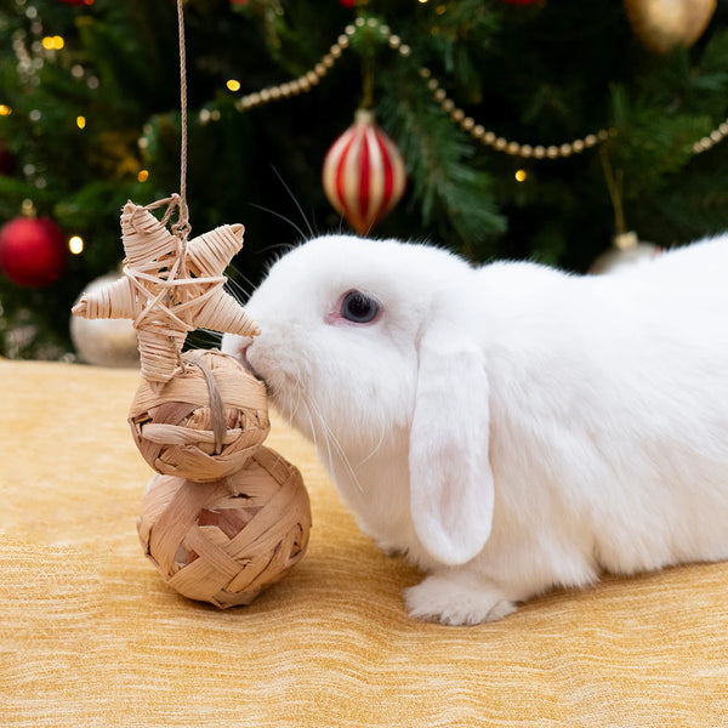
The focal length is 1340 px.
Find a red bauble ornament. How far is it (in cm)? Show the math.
Location: (363, 174)
Edge pixels: (363, 234), (364, 111)
Size in the image = √((364 - 363)² + (234 - 111)²) = 123 px
Real size ≈ 7.7 cm
Depth = focal length · real size / size in the image = 1340 · 7.7 / 123 = 83.9 cm
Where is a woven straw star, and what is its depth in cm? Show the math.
Location: (170, 289)
Edge pixels: (143, 376), (185, 240)
Size in the image = √((185 - 143)² + (376 - 240)²) = 142 px
Real size ≈ 5.3 cm
Depth = focal length · real size / size in the image = 1340 · 5.3 / 142 = 50.0 cm
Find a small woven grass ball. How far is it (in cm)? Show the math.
Location: (227, 529)
Edge pixels: (146, 553), (310, 505)
Size in the image = √((310 - 146)² + (553 - 505)²) = 171 px
Real size ≈ 6.8 cm
Depth = focal length · real size / size in the image = 1340 · 6.8 / 171 = 53.3 cm
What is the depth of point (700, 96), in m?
0.909
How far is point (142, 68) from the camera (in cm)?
92.5
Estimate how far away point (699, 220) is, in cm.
95.0
